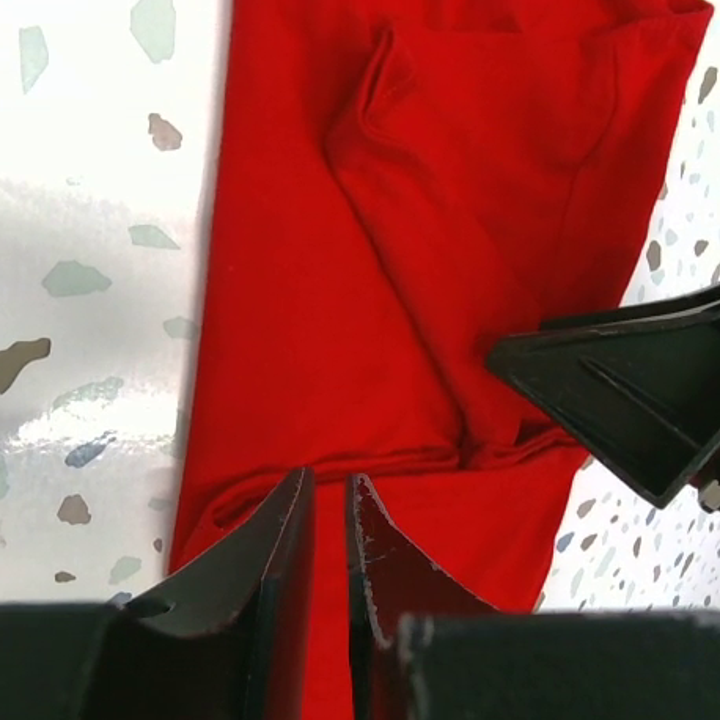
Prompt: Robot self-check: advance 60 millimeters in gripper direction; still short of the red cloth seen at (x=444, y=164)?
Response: yes

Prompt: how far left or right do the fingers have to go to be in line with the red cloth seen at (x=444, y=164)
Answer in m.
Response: 0.040 meters right, approximately.

